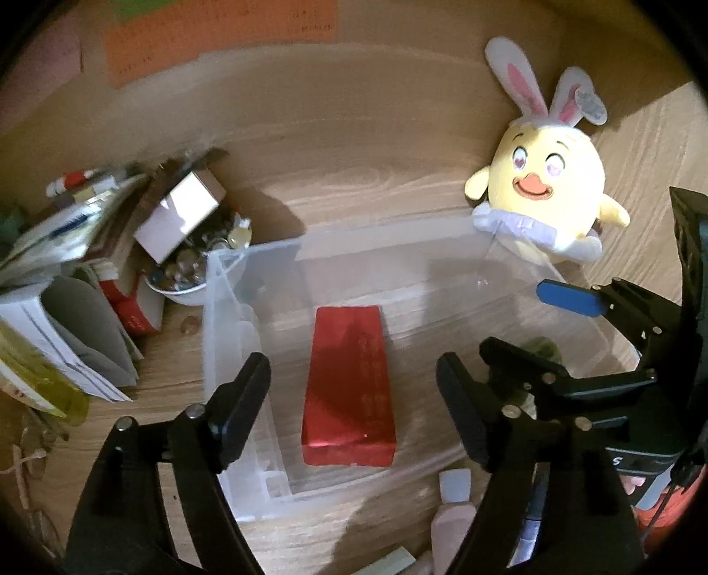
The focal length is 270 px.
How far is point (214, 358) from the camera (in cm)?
11.9
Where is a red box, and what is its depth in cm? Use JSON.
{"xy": [348, 420], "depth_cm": 14.8}
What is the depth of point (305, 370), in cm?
19.8
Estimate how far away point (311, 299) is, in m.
0.230
